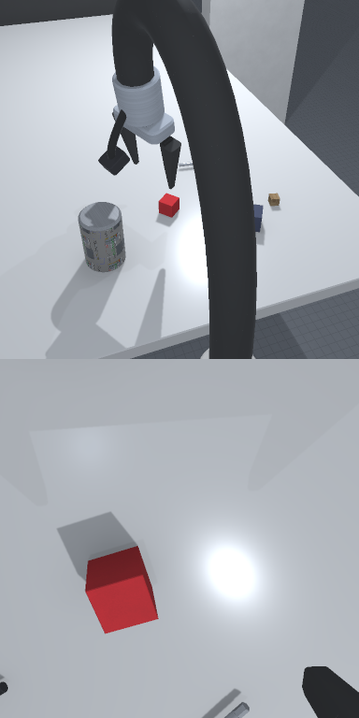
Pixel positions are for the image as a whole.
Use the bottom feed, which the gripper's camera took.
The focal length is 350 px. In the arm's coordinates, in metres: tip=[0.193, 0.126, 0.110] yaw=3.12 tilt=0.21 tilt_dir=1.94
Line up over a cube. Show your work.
Cube: at (120, 590)
Spot straight below the gripper: (127, 523)
Gap right in the picture ≈ -0.006 m
Gap up in the picture ≈ -0.024 m
Picture right, in the arm's axes = (cos(yaw), sin(yaw)) = (cos(3.12), sin(3.12)) = (-1.000, 0.022)
Picture up, in the arm's axes = (-sin(yaw), cos(yaw)) = (-0.022, -1.000)
Move = gap right * picture right + gap up * picture up = -0.006 * (-1.000, 0.022) + (-0.024) * (-0.022, -1.000) = (0.007, 0.024) m
New position = tip + move = (0.193, 0.126) + (0.007, 0.024) = (0.200, 0.150) m
Distance to move = sqrt(0.007^2 + 0.024^2) = 0.025 m
Lined up already (within 0.02 m)? 0.025 >= 0.02, so no
